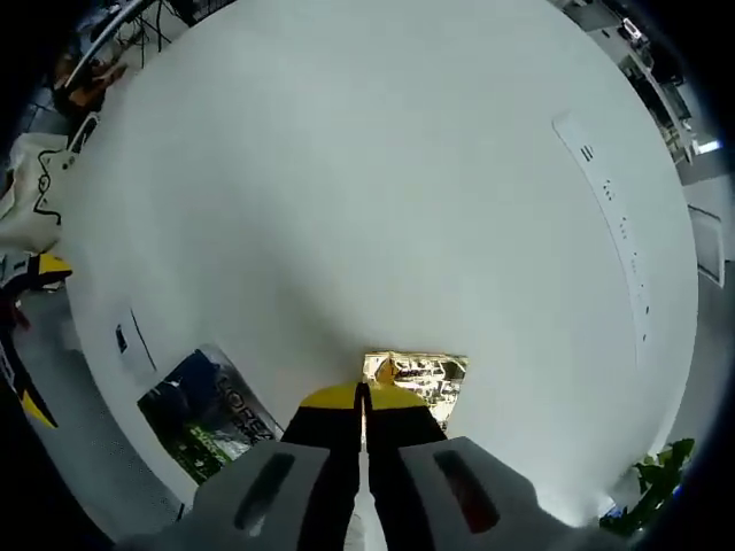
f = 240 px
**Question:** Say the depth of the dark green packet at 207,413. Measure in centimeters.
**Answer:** about 13.1 centimeters

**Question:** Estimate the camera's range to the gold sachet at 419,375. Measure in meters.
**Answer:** about 0.132 meters

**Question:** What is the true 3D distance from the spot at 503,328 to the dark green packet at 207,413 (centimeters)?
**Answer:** about 21.6 centimeters

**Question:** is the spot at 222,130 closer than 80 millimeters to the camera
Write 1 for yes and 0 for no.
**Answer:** 0

